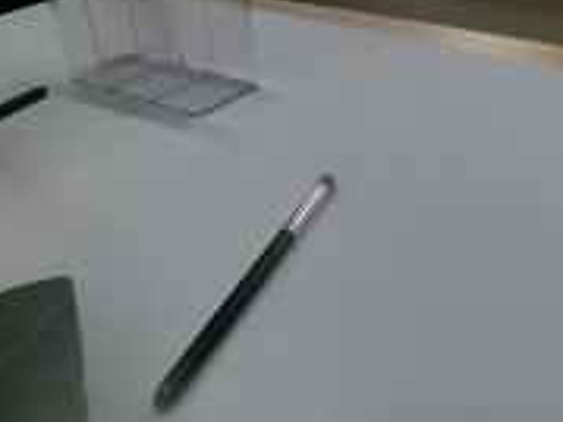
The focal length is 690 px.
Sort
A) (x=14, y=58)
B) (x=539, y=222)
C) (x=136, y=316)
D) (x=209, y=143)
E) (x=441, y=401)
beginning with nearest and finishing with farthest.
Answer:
1. (x=441, y=401)
2. (x=136, y=316)
3. (x=539, y=222)
4. (x=209, y=143)
5. (x=14, y=58)

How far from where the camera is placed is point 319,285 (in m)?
0.273

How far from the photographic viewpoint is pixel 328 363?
0.772ft

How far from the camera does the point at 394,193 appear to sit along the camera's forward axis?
32.8 cm

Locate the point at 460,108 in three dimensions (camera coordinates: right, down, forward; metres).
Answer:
(0.107, -0.061, 0.402)

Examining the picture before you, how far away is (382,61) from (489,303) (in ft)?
0.875

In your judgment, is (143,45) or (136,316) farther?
(143,45)

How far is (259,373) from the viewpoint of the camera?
0.772ft

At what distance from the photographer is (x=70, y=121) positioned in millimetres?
436

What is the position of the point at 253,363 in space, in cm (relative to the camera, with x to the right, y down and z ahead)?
(-0.9, 5.4, 24.0)

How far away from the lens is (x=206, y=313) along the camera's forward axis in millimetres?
266

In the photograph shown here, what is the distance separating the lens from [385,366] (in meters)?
0.230

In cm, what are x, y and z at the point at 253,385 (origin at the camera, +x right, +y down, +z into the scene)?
(-0.9, 5.9, 23.0)

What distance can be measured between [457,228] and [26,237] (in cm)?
19.6

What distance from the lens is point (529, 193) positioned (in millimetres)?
316

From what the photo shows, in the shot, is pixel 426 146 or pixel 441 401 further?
pixel 426 146

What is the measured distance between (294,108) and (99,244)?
159 mm

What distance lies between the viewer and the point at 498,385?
8.51 inches

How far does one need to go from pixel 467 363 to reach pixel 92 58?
13.18 inches

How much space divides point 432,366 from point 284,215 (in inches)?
4.60

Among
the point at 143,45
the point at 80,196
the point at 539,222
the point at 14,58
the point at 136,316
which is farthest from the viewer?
the point at 14,58

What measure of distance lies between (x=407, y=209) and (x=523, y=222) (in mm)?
53
